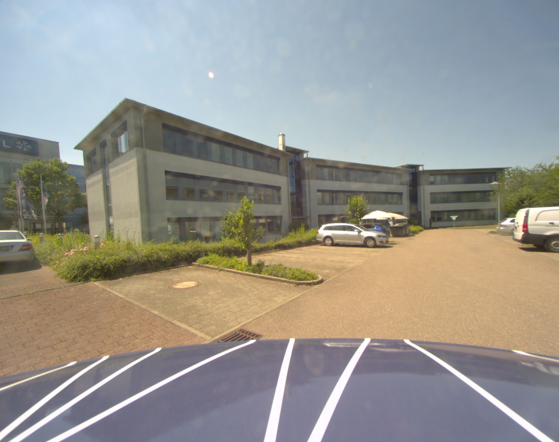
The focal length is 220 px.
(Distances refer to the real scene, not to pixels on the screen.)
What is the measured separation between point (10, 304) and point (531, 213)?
17.0 metres

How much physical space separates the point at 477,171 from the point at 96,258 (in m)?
51.1

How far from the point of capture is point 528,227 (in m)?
8.77

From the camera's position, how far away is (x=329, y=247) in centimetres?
1405

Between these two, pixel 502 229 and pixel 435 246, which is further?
pixel 502 229

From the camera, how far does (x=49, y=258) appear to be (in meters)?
9.58

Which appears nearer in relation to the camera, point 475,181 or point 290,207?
point 290,207

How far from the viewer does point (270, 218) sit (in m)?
23.2

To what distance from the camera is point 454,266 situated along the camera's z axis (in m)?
7.24

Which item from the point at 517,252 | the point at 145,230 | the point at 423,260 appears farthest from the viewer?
the point at 145,230

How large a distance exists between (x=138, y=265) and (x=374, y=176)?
1304 inches

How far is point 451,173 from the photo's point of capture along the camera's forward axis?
37014mm

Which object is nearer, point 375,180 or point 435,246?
point 435,246

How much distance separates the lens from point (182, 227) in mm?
16563

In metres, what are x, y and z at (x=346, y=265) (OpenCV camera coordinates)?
(2.63, 1.70, 8.43)

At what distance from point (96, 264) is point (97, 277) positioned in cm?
42

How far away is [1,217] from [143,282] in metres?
39.3

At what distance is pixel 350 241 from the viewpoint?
525 inches

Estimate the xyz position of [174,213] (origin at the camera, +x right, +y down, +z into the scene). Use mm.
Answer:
(-7262, -478, 16019)

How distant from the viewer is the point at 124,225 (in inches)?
644

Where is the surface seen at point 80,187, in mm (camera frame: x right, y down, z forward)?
(-27833, -4582, 33242)

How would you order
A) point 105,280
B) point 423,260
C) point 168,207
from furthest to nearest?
point 168,207
point 423,260
point 105,280

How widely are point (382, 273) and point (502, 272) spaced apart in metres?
3.28
